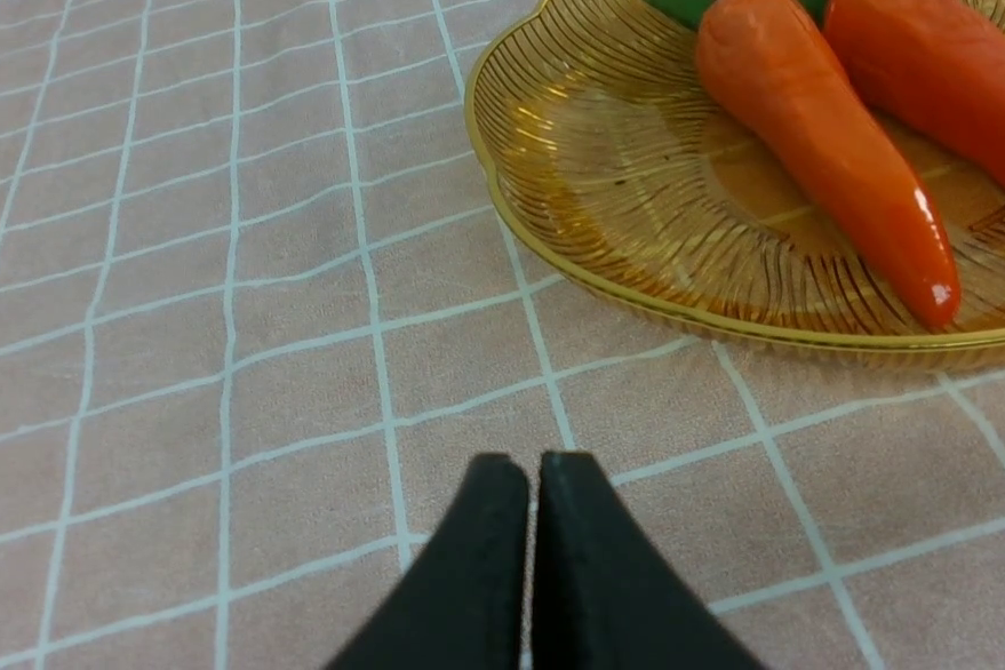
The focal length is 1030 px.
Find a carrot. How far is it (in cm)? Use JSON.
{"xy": [773, 79], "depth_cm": 31.4}
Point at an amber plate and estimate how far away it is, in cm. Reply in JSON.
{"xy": [646, 197], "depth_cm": 33.9}
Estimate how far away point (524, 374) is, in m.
0.295
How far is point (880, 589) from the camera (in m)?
0.227
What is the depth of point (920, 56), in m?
0.311
